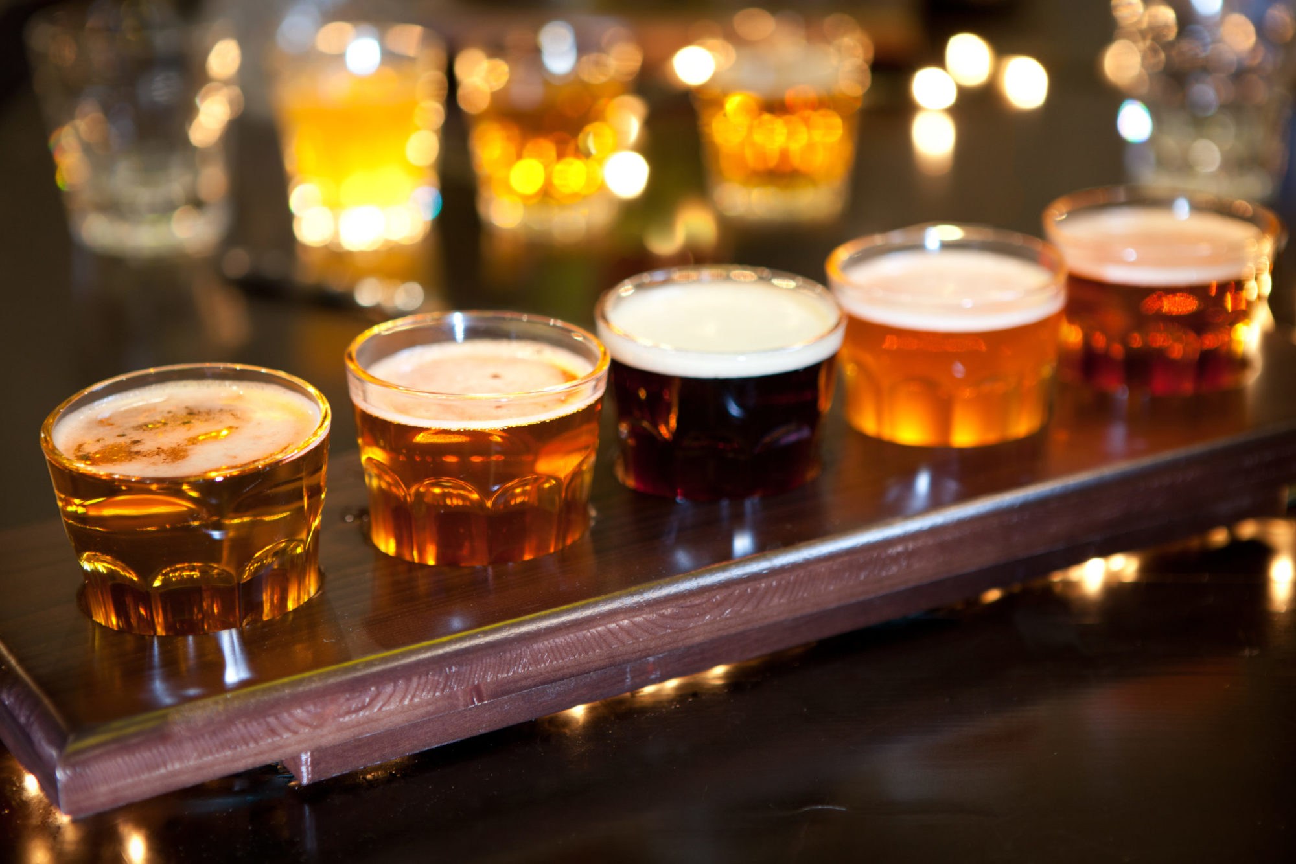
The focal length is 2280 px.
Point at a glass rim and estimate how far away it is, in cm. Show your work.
Location: (177, 372)
Edge pixels: (40, 431), (330, 410)
Span in the image = √((330 - 40)² + (431 - 410)²) = 291 px
Physical span ≈ 7.6 cm
Depth = focal length × physical span / span in the image = 2280 × 7.6 / 291 = 59.5 cm
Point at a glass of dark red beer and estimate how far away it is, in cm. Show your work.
Location: (719, 378)
Edge pixels: (688, 497), (748, 267)
Span in the image = √((748 - 688)² + (497 - 267)²) = 238 px
Physical span ≈ 7.0 cm
Depth = focal length × physical span / span in the image = 2280 × 7.0 / 238 = 67.1 cm
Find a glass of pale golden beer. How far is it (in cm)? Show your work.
Location: (190, 495)
Edge pixels: (61, 510), (323, 479)
Span in the image = √((323 - 61)² + (510 - 479)²) = 264 px
Physical span ≈ 6.8 cm
Depth = focal length × physical span / span in the image = 2280 × 6.8 / 264 = 58.7 cm
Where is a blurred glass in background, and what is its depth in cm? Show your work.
Location: (360, 132)
Edge pixels: (355, 23), (365, 249)
Span in the image = √((365 - 355)² + (249 - 23)²) = 226 px
Physical span ≈ 9.5 cm
Depth = focal length × physical span / span in the image = 2280 × 9.5 / 226 = 95.8 cm
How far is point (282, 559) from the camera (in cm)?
59.7
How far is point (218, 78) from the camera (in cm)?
97.6
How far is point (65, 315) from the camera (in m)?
0.88
